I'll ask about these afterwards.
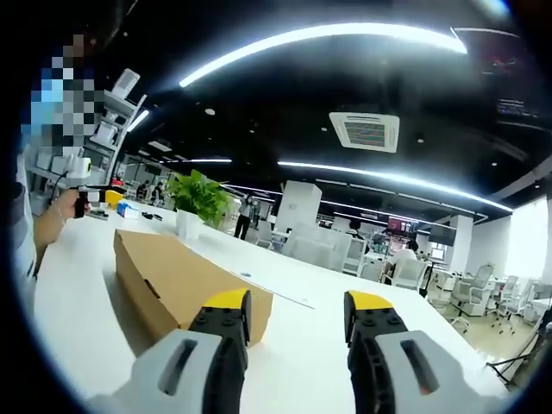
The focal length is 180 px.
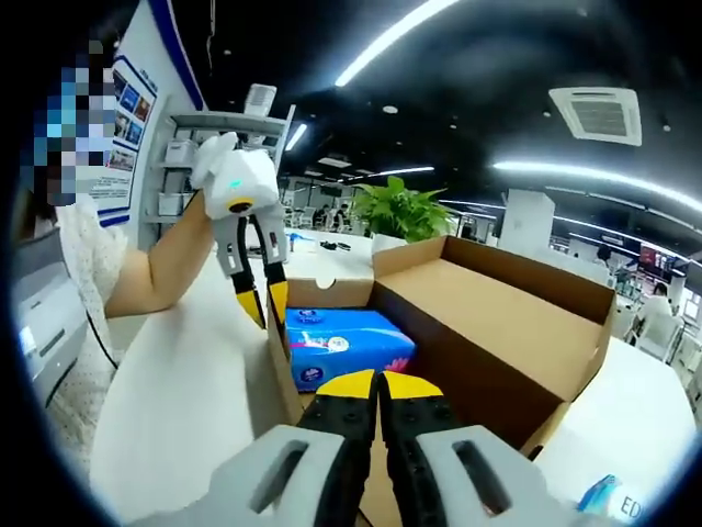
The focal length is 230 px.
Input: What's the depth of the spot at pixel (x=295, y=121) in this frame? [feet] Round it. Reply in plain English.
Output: Around 12 feet.
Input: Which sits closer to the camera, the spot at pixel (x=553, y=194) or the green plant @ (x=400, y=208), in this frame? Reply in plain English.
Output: the green plant @ (x=400, y=208)
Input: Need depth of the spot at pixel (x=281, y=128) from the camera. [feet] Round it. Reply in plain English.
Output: 7 feet from the camera.
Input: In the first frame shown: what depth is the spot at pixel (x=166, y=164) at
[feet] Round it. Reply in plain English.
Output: 16 feet or so.
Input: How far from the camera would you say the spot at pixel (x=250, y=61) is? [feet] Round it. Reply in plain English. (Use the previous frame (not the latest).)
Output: The depth is 6 feet.
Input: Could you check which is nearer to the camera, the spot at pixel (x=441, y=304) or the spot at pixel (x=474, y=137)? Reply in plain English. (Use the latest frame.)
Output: It looks like the spot at pixel (x=441, y=304) is nearer.
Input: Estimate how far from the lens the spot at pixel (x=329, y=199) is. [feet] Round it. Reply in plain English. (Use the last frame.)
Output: Around 18 feet.
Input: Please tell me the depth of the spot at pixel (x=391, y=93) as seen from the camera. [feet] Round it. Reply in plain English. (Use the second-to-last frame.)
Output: It's roughly 5 feet from the lens.
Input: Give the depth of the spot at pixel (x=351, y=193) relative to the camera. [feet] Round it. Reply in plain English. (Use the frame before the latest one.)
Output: 17 feet or so.
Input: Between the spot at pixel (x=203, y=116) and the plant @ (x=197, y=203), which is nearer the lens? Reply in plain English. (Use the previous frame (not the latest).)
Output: The plant @ (x=197, y=203) is the nearer one.
